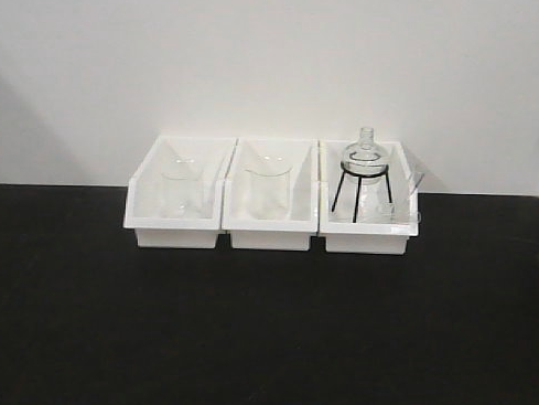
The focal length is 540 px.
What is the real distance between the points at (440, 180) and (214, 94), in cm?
47.2
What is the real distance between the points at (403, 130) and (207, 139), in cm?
37.7
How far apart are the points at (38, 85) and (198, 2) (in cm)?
36.0
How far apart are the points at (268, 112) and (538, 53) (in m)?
0.499
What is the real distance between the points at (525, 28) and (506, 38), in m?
0.034
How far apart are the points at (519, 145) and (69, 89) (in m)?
0.871
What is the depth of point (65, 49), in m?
1.011
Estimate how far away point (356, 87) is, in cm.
100.2
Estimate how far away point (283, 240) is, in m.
0.895
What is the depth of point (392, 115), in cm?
102.0
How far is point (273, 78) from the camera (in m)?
1.008
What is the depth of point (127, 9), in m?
0.970
